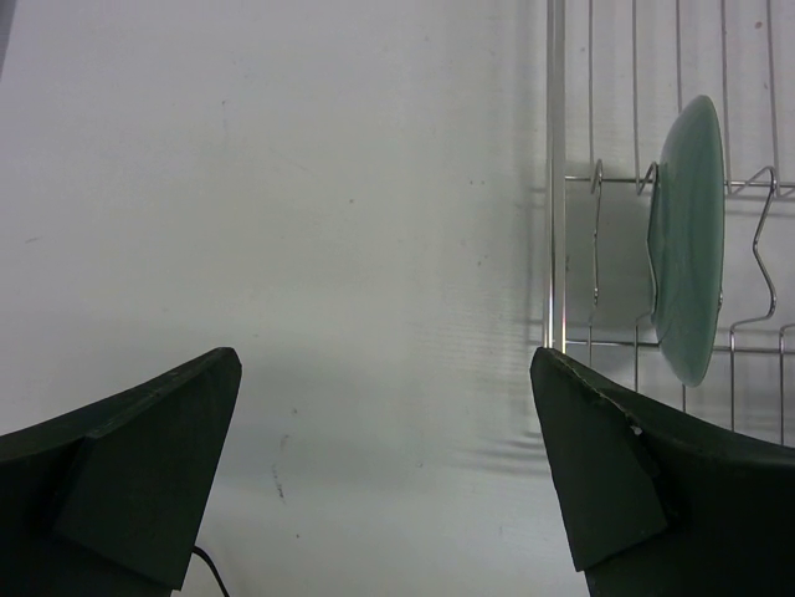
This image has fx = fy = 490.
Fingertips: closer than 20 cm to the rack at pixel (763, 187)?
=> no
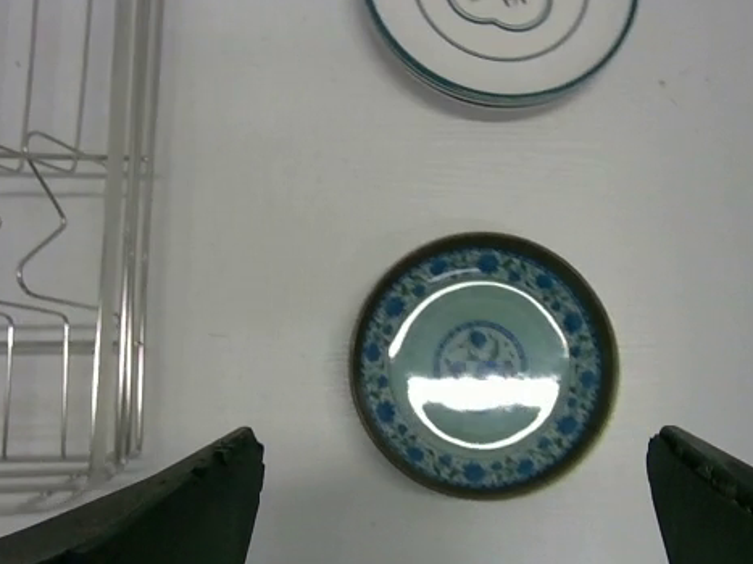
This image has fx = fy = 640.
Fingertips: closer than 100 cm to the rack at pixel (50, 52)?
=> yes
